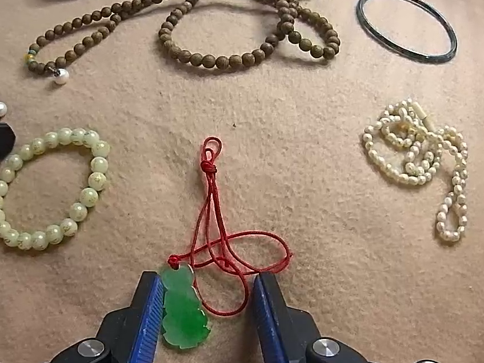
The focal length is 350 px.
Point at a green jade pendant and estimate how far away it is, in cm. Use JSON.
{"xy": [183, 313], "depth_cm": 12.0}
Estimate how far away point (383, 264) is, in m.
0.121
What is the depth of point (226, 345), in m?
0.115
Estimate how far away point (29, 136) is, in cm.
16.1
